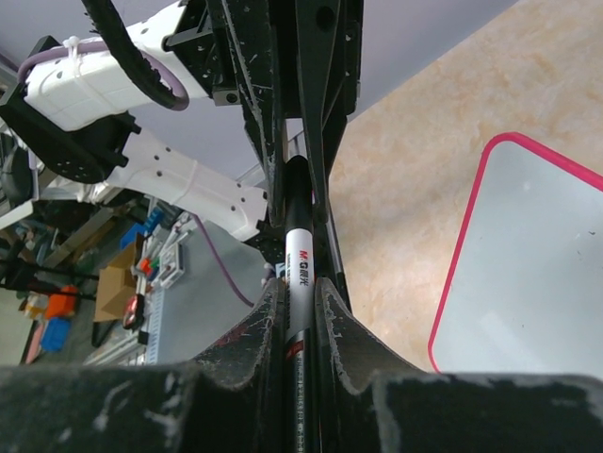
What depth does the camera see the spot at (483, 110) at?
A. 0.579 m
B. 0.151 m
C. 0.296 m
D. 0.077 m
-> A. 0.579 m
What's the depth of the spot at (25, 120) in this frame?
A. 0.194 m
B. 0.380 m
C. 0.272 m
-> B. 0.380 m
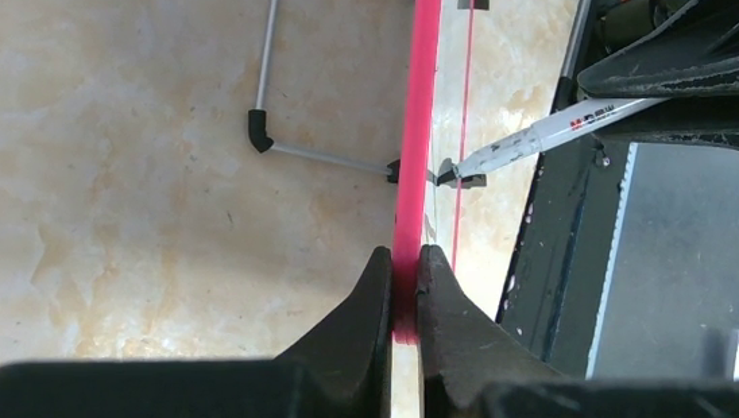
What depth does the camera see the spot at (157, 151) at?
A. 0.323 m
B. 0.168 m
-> A. 0.323 m
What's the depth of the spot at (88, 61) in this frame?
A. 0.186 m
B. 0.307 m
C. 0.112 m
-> B. 0.307 m
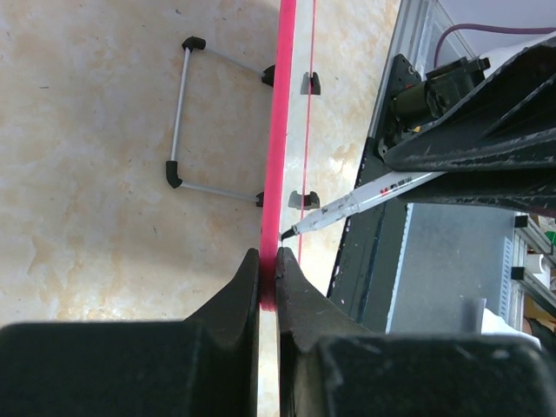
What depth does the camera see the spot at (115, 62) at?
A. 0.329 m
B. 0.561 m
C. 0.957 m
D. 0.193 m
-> A. 0.329 m
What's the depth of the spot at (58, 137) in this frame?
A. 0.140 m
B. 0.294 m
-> B. 0.294 m
